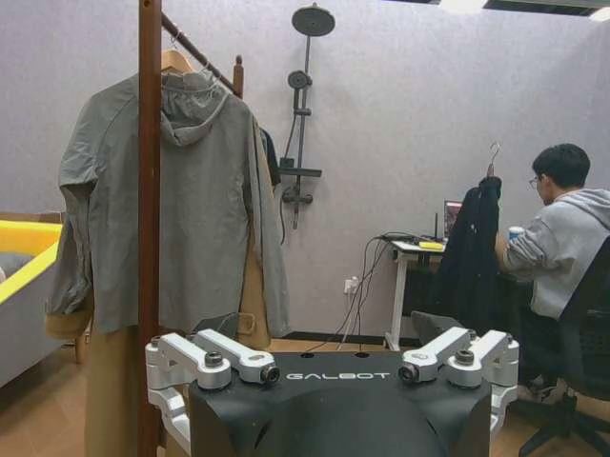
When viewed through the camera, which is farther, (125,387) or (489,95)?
(489,95)

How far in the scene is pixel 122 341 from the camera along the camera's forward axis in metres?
1.010

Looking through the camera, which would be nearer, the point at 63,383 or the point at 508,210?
the point at 63,383

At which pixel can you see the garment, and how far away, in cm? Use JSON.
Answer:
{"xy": [472, 258], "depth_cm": 148.9}

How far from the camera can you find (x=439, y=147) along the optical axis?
2.349m

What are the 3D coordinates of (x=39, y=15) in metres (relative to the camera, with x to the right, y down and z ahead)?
(-1.621, -1.325, 2.273)

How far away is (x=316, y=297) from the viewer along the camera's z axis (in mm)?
2457

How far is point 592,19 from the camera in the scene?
2244 millimetres

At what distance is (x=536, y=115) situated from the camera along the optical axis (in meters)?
2.331

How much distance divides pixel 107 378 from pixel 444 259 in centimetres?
138.8

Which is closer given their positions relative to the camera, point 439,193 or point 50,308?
point 50,308

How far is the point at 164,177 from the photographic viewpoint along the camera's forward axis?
3.136 ft

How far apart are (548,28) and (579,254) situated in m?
1.663

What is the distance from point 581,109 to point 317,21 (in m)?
1.743

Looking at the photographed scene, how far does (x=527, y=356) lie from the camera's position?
4.839 feet

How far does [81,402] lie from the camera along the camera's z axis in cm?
163.9

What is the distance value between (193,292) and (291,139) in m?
1.564

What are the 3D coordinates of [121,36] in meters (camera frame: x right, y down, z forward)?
(-1.134, -1.209, 2.288)
